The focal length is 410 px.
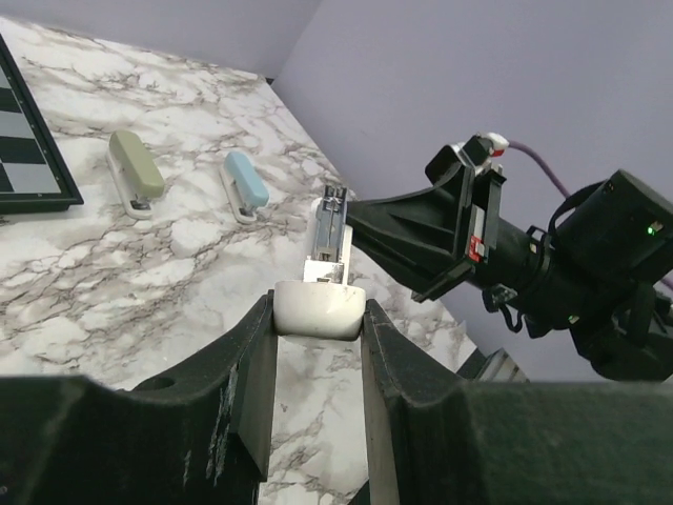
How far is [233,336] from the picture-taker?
4.14 inches

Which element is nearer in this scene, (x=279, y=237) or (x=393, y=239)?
(x=393, y=239)

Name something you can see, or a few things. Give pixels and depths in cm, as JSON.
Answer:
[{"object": "metal magazine", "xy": [330, 227], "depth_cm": 24.5}]

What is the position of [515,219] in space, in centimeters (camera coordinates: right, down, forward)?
(30.1, -6.5, 70.0)

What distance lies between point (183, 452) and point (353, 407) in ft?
1.44

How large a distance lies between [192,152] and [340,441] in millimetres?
425

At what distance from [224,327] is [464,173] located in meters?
0.28

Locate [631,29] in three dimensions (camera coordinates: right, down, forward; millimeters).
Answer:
(409, -318, 571)

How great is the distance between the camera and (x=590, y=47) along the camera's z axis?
0.60m

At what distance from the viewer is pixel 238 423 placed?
0.08 metres

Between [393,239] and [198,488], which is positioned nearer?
[198,488]

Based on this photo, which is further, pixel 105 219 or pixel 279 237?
pixel 279 237

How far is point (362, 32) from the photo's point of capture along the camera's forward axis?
31.22 inches

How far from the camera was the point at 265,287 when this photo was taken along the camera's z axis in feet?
1.64

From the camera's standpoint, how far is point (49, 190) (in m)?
0.38

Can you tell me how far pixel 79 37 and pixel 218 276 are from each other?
42.4 centimetres

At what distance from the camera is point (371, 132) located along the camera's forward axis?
820mm

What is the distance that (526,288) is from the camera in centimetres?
30.2
